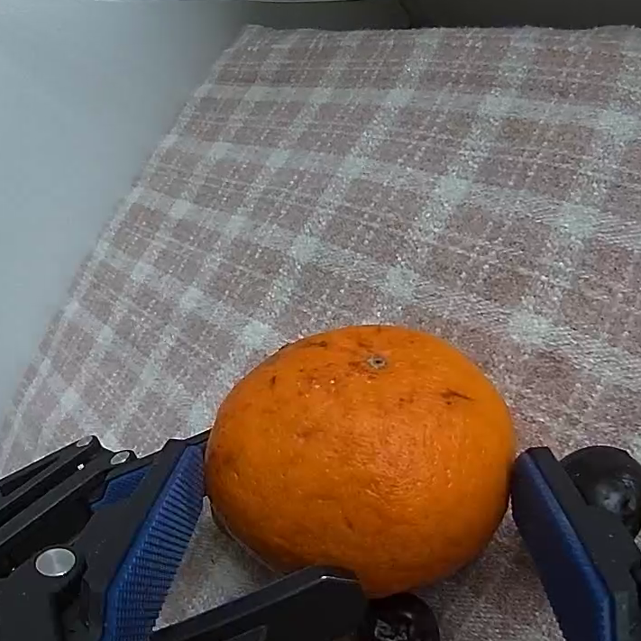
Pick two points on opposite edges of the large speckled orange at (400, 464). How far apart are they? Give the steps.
Real size ~ 6.5 cm
Opposite edges: (218, 413), (507, 494)
Apparent size = sqrt((507 - 218)**2 + (494 - 413)**2) = 300 px
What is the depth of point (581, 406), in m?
0.14
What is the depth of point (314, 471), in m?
0.10
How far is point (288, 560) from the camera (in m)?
0.11
